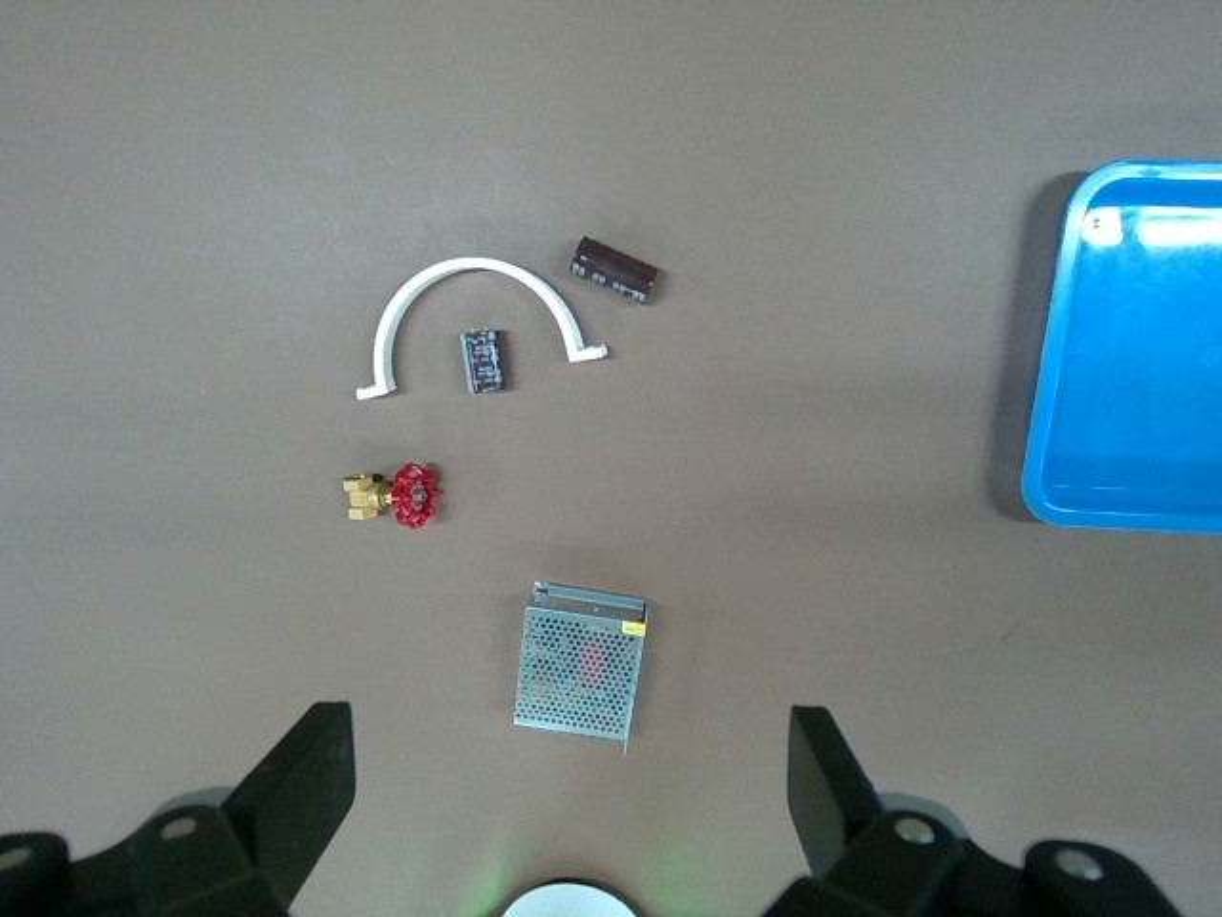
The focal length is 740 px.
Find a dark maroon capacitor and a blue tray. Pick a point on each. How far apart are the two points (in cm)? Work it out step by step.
Dark maroon capacitor: pixel (604, 266), depth ≈ 54.8 cm
Blue tray: pixel (1127, 419), depth ≈ 56.9 cm
Gap in the image plane ≈ 42.0 cm
Depth gap = 56.9 - 54.8 = 2.1 cm
Straight-line distance = sqrt(gap in the image plane^2 + depth gap^2) = sqrt(42.0^2 + 2.1^2) = 42.1 cm
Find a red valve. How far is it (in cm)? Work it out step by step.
Location: (413, 491)
Edge pixels: (407, 525), (421, 465)
Apparent size = sqrt((421 - 407)^2 + (525 - 465)^2) = 62 px
True size ≈ 4.9 cm
Depth = focal length * true size / apparent size = 740 * 4.9 / 62 = 58.5 cm
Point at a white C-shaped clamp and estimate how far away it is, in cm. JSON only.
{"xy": [384, 342], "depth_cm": 57.8}
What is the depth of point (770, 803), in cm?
66.9
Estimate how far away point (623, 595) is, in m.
0.632
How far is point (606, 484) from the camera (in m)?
0.611
